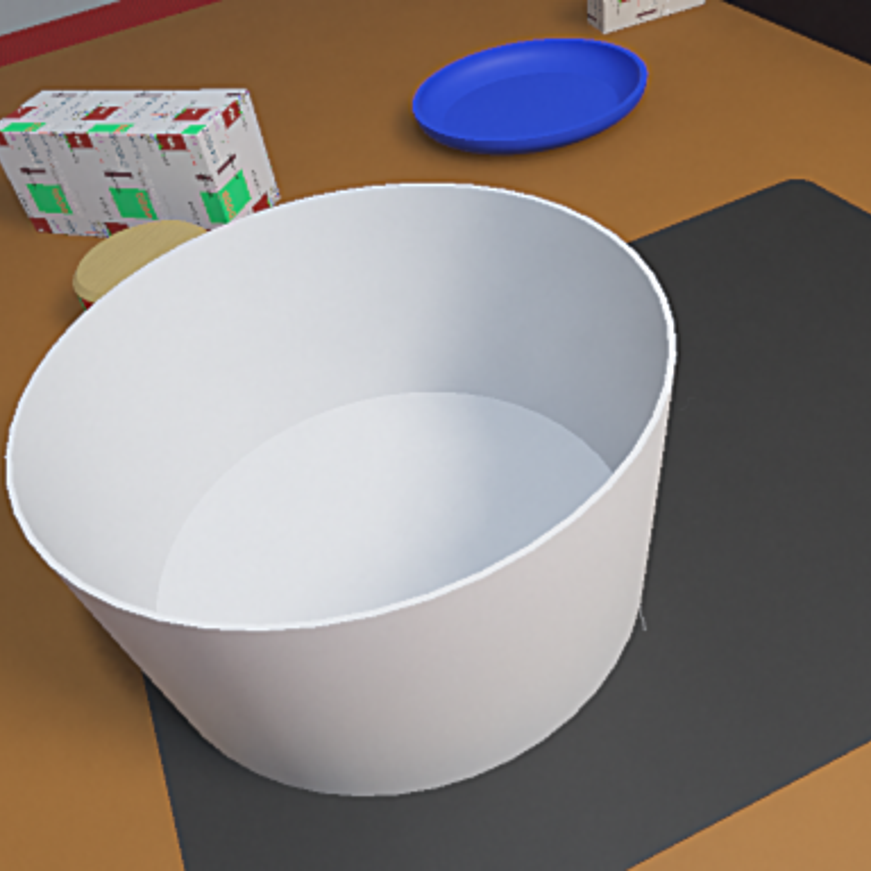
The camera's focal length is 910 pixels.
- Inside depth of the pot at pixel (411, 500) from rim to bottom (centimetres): 10.6 centimeters
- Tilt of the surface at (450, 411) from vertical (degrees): 90°
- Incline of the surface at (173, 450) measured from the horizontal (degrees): 85°
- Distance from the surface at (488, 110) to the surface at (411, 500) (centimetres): 38.6 centimeters
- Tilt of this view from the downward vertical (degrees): 47°
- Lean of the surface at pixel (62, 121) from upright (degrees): 89°
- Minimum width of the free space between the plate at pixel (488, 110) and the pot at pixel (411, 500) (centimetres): 22.4 centimeters
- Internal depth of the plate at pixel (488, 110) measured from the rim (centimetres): 1.8 centimeters
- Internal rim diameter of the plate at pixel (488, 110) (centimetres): 15.6 centimeters
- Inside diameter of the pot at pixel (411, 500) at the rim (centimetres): 21.7 centimeters
